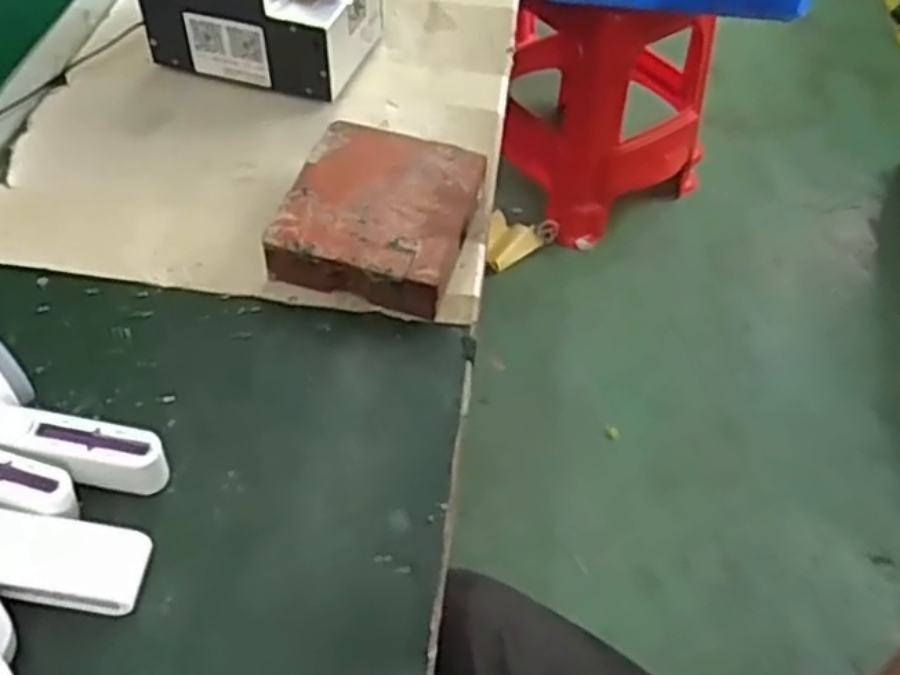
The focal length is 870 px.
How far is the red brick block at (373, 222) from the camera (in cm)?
65.5
